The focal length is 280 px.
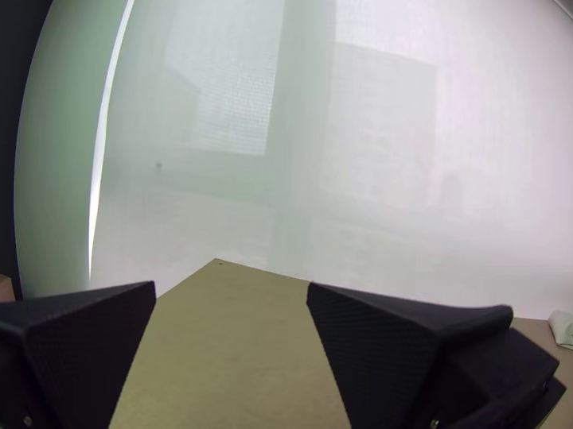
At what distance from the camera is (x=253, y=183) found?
1.928 ft

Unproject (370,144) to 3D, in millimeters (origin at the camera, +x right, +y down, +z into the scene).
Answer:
(182, -145, 553)

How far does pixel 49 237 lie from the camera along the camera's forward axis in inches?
27.51

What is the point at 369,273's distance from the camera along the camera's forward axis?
574 millimetres

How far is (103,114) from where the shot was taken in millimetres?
620

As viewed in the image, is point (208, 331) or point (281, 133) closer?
point (208, 331)

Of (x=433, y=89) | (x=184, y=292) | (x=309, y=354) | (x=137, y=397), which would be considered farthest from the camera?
(x=433, y=89)

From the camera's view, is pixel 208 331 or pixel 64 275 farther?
pixel 64 275

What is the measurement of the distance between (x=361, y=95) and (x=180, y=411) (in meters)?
0.616

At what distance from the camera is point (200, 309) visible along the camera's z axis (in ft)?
1.214

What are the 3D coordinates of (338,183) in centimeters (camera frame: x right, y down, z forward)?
(11.0, -6.5, 56.8)

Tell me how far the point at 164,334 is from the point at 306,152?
0.437 m

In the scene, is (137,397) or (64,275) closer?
(137,397)

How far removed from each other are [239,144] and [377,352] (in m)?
0.567

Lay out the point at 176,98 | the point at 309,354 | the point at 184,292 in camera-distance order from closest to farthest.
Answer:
the point at 309,354, the point at 184,292, the point at 176,98

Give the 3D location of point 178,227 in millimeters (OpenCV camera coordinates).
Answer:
(-254, 31, 618)

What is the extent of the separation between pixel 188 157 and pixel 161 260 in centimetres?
26.5

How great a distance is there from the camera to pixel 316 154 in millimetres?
567

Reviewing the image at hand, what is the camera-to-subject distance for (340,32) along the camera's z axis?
52.9 cm

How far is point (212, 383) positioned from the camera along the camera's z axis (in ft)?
0.754

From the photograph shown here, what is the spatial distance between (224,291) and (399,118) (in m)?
0.497

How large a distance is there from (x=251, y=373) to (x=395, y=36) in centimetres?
71.0

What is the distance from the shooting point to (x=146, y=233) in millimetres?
632
